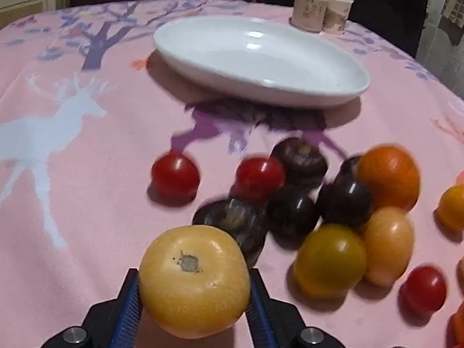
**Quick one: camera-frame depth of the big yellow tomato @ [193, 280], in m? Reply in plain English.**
The big yellow tomato @ [193, 280] has a depth from the camera of 0.102 m.

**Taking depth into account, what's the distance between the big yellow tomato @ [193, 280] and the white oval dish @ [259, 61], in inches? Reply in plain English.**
The segment joining the big yellow tomato @ [193, 280] and the white oval dish @ [259, 61] has a length of 13.1 in.

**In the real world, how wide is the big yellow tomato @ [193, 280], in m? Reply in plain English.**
The true width of the big yellow tomato @ [193, 280] is 0.040 m.

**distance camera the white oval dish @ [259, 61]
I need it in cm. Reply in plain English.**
From the lens, the white oval dish @ [259, 61] is about 35.1 cm away.

